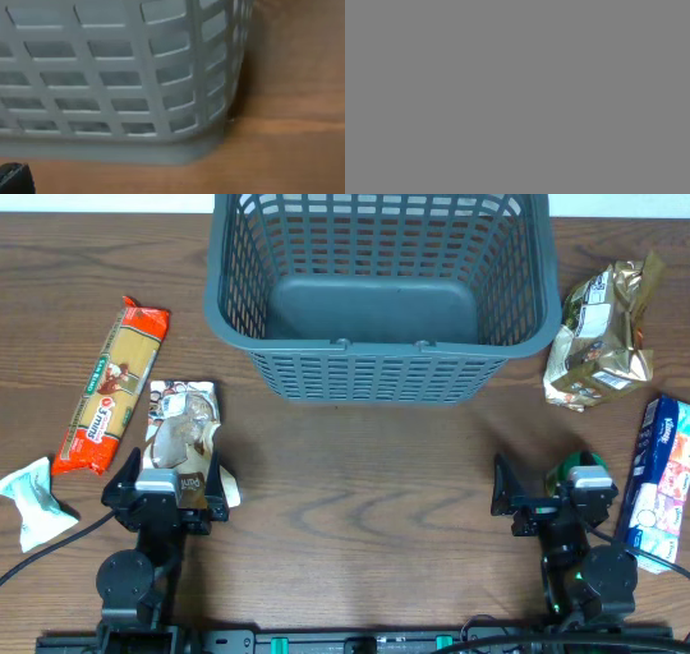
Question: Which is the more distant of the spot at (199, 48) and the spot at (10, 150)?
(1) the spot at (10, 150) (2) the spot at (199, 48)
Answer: (1) the spot at (10, 150)

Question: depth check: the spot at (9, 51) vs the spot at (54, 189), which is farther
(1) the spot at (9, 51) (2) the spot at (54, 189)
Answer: (2) the spot at (54, 189)

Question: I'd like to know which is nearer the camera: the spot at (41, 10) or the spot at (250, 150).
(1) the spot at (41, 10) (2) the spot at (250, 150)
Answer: (1) the spot at (41, 10)

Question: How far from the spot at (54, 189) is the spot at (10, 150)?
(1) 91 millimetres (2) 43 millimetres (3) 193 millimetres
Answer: (2) 43 millimetres

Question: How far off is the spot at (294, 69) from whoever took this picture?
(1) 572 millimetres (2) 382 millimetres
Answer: (2) 382 millimetres

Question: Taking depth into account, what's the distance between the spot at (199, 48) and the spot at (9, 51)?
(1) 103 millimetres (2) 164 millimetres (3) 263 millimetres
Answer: (1) 103 millimetres

